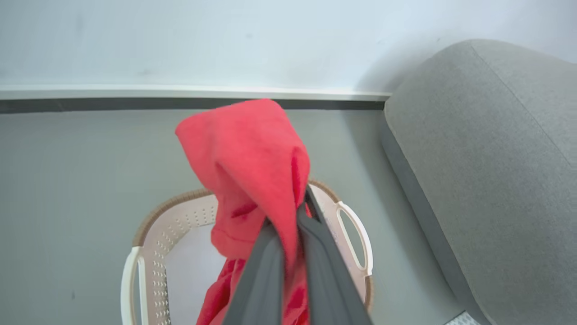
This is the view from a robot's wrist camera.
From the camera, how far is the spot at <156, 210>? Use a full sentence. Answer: Along the camera's viewing axis, the spot at <156, 210> is 27.2 centimetres out.
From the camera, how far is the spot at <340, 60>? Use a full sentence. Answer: Along the camera's viewing axis, the spot at <340, 60> is 52.5 centimetres out.
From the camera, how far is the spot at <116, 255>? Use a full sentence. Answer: Along the camera's viewing axis, the spot at <116, 255> is 35.7 centimetres out.
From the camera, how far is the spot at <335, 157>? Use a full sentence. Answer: Along the camera's viewing axis, the spot at <335, 157> is 59.6 centimetres out.
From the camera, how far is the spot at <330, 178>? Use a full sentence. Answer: Along the camera's viewing axis, the spot at <330, 178> is 55.8 centimetres out.
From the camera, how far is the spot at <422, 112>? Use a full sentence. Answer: Along the camera's viewing axis, the spot at <422, 112> is 46.2 centimetres out.
